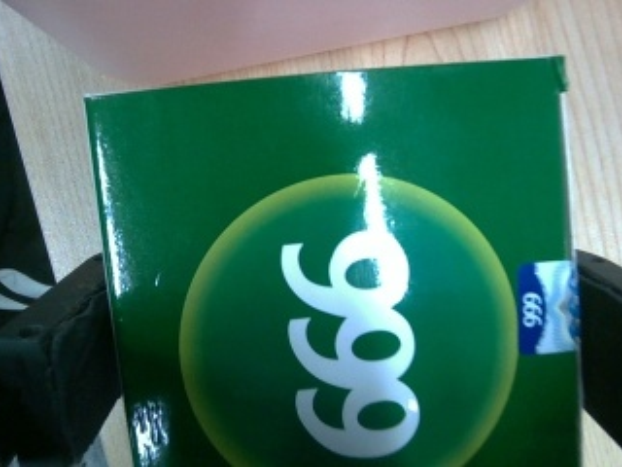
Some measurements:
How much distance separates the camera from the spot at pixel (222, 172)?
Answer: 2.3in
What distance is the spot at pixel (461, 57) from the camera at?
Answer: 5.5in
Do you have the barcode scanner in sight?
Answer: no
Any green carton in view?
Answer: yes
